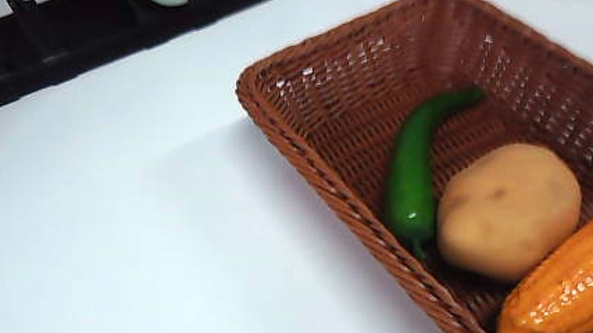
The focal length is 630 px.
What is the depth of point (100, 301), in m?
0.40
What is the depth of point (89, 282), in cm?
40.8
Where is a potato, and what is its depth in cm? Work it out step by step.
Location: (510, 207)
Opposite edges: (449, 261), (560, 161)
Size in the image = sqrt((560 - 449)**2 + (261 - 161)**2) = 149 px
Physical size ~ 8.2 cm
Distance = focal length * physical size / size in the image = 630 * 8.2 / 149 = 34.7 cm
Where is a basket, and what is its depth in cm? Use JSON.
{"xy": [331, 99], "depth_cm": 45.9}
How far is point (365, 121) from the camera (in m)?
0.46
